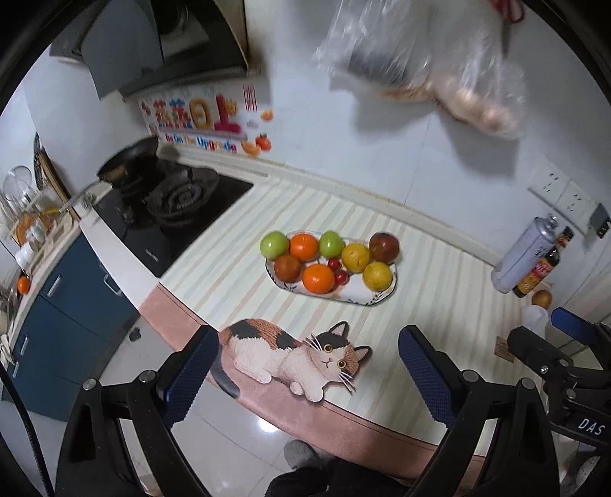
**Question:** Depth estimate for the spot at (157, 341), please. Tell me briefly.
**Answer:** Looks like 116.7 cm.

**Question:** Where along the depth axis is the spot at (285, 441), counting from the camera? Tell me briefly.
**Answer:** Estimated at 88.4 cm.

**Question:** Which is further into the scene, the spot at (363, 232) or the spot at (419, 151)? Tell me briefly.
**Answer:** The spot at (363, 232) is further.

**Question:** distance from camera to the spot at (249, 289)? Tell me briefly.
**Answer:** Roughly 49.1 cm.

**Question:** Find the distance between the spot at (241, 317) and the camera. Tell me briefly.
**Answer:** It's roughly 45.4 cm from the lens.

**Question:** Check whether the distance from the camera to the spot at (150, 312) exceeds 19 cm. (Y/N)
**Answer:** Y

